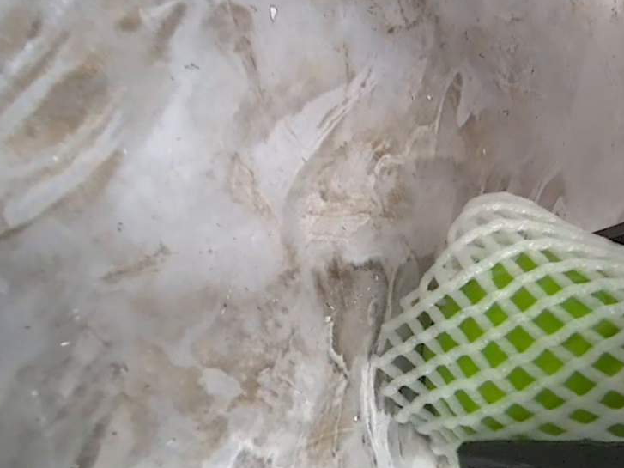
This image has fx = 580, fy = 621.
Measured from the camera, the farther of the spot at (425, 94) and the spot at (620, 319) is the spot at (425, 94).
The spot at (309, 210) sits 18 centimeters from the camera.
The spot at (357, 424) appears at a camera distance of 18 centimeters.
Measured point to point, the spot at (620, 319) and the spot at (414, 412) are 7 centimeters apart.
